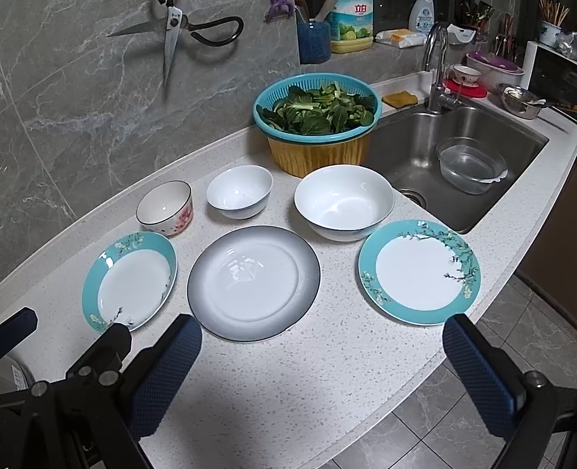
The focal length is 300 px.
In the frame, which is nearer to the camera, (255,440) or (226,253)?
(255,440)

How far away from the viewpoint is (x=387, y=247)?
44.1 cm

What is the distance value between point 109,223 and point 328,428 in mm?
563

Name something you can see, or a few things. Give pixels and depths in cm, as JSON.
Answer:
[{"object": "small white bowl", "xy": [240, 191], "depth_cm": 55.1}, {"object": "grey-rimmed plate", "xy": [254, 282], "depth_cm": 43.0}, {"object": "large white bowl", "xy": [344, 202], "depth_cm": 52.4}, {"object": "steel sink", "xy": [409, 149], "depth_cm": 88.6}, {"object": "floral bowl", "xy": [165, 208], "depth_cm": 54.5}]

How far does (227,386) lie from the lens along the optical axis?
1.092ft

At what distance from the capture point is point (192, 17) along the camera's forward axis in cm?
40.8

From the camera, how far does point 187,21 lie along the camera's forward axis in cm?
38.3

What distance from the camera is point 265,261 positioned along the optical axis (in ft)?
1.49

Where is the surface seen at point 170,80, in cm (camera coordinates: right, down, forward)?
(-23.1, -28.7, 47.0)

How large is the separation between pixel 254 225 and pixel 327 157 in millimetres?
183

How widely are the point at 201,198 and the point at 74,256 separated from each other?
326 mm

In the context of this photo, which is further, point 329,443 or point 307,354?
point 307,354

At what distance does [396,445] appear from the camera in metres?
0.83

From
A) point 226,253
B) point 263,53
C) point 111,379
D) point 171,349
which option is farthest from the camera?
point 263,53

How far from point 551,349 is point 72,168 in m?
1.85

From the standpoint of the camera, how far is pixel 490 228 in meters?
0.45

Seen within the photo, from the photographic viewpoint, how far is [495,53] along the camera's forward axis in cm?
99.3

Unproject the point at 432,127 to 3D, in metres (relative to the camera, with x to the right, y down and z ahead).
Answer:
(0.469, -0.356, 0.840)
